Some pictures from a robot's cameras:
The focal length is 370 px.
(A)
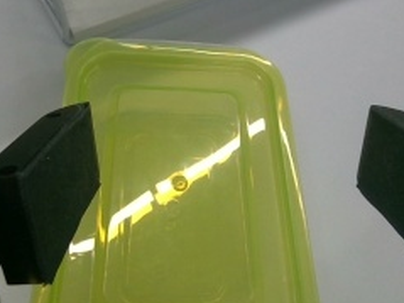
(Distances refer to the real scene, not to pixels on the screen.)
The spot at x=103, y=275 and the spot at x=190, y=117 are 94 mm apart.
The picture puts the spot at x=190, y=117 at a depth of 211 mm.
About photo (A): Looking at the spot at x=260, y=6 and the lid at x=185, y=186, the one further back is the spot at x=260, y=6.
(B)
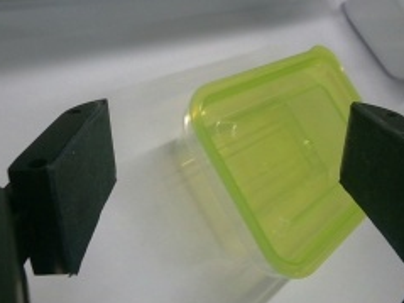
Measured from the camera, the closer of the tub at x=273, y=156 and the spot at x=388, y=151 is the spot at x=388, y=151.
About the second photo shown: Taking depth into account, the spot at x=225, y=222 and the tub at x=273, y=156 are 67 mm apart.
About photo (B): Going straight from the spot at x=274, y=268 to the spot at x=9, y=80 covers 165 mm.
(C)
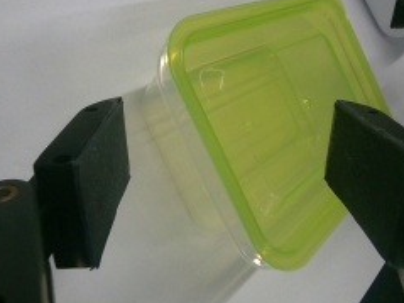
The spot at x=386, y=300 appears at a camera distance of 271 mm.
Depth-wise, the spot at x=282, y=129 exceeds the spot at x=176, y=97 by 103 mm.
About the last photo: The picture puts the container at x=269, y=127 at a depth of 231 mm.
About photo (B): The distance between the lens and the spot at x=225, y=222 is 229 mm.
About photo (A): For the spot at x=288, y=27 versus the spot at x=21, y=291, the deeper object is the spot at x=288, y=27.
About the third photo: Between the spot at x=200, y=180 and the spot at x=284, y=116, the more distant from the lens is the spot at x=284, y=116.
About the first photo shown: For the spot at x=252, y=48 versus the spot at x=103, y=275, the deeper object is the spot at x=252, y=48.
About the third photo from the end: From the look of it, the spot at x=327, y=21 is 282 mm from the camera.
